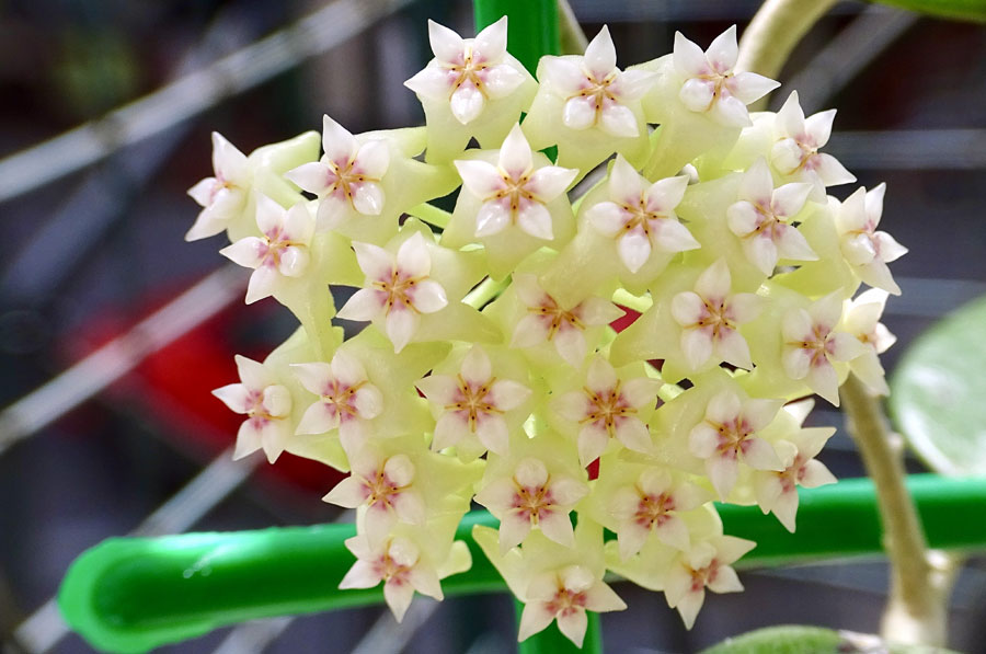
The umbel of flowers seen at (543, 320) is approximately 59 mm in width.
The direct distance between the umbel of flowers seen at (543, 320) and the star-shaped white flower seen at (514, 188) works out to 12 mm.
